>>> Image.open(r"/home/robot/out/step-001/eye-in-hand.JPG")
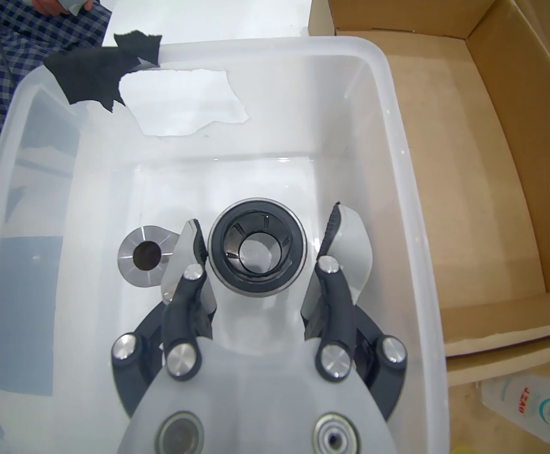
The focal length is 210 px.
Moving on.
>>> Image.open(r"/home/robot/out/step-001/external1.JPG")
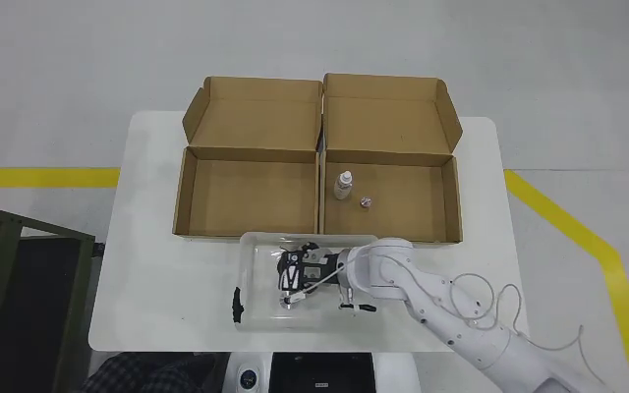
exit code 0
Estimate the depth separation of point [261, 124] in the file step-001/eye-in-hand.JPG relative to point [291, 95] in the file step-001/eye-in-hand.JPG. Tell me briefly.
Something like 2.5 cm.
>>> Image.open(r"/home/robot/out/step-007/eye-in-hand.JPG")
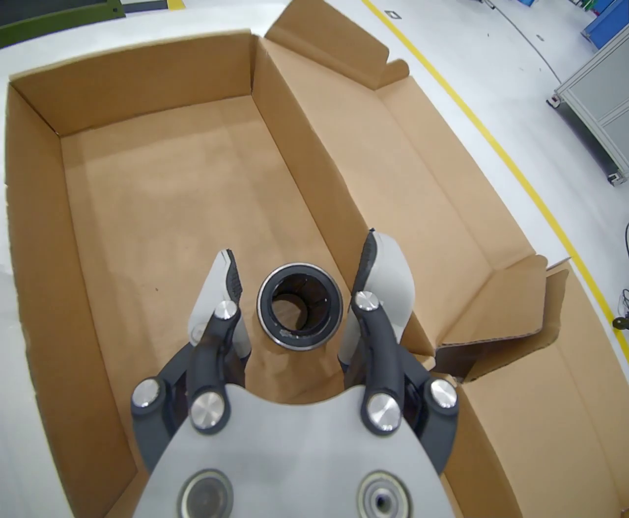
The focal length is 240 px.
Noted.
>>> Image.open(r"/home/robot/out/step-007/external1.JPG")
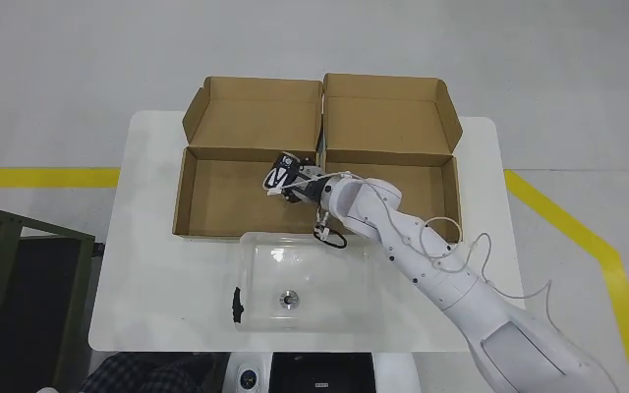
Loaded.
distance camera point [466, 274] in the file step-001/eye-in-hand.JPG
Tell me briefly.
Close to 16.5 cm.
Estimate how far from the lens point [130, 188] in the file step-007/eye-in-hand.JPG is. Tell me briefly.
Close to 21.2 cm.
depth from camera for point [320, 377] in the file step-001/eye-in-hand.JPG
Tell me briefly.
Its depth is about 5.4 cm.
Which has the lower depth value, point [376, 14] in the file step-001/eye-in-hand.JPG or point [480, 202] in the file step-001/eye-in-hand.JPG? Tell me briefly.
Going with point [480, 202] in the file step-001/eye-in-hand.JPG.
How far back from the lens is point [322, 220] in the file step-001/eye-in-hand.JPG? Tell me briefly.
Approximately 17.8 cm.
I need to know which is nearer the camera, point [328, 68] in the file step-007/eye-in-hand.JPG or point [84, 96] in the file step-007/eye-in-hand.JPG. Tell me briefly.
The closer one is point [84, 96] in the file step-007/eye-in-hand.JPG.
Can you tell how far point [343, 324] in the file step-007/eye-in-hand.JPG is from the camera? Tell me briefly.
20.5 cm.
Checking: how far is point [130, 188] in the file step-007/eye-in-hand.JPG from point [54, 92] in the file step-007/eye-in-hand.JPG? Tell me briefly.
That's roughly 10.0 cm.
